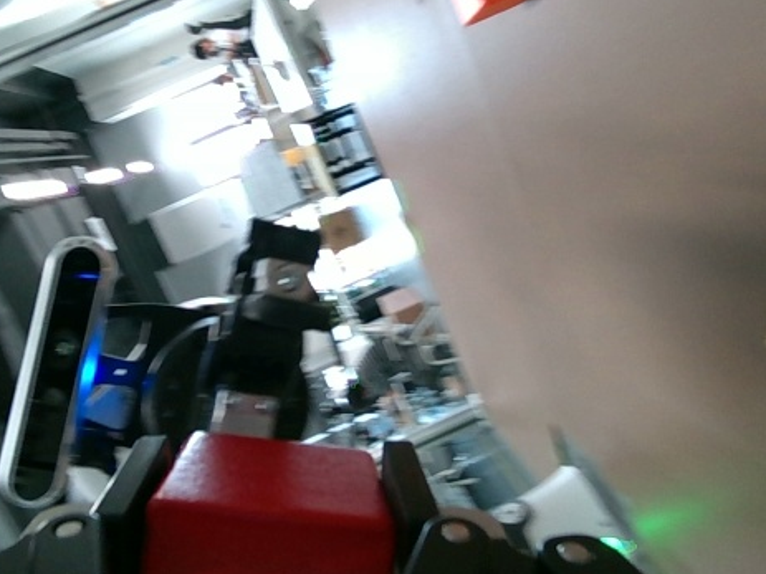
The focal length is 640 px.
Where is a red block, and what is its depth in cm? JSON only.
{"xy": [270, 535], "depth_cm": 12.5}
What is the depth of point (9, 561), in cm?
11.0
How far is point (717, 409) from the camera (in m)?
0.470
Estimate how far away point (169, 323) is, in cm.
28.5
